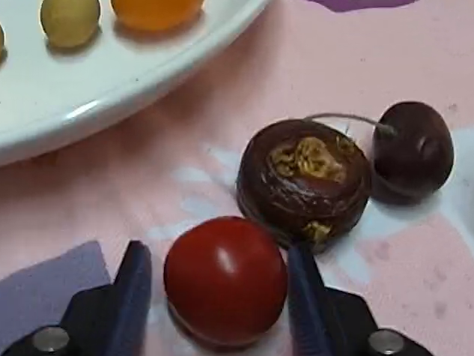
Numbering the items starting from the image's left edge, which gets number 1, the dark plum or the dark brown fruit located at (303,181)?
The dark brown fruit.

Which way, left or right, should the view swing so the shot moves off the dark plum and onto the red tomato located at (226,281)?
Left.

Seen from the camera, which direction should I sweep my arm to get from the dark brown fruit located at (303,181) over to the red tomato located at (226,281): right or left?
Left.

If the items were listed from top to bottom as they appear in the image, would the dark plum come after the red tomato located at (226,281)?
No.

